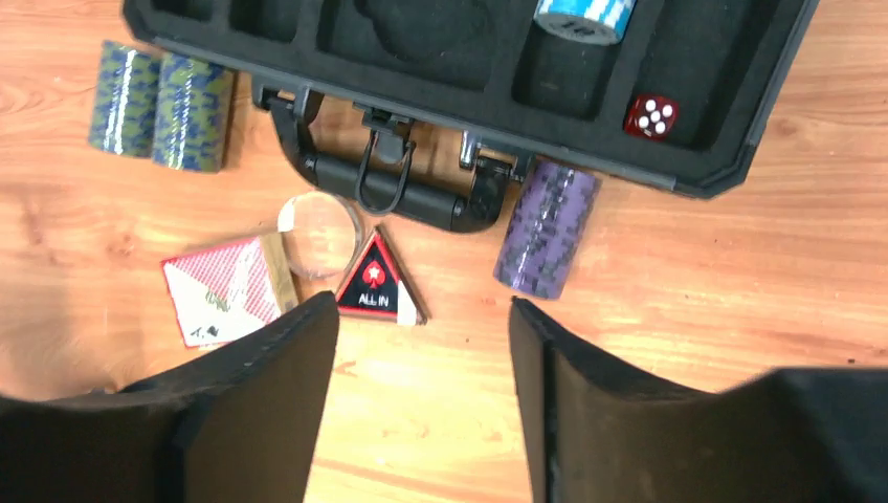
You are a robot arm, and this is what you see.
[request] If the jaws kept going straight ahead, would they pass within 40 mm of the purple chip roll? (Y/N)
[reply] N
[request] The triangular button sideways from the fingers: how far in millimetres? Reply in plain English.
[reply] The horizontal offset in the image from the tool tip to the triangular button is 36 mm left.
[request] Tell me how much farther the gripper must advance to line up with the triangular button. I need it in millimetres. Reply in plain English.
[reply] The approach-axis offset between the TCP and the triangular button is 79 mm.
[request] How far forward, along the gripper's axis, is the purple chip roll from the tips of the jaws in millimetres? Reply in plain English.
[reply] Counting only the direction the gripper points, the purple chip roll is ahead of the jaw tips by 80 mm.
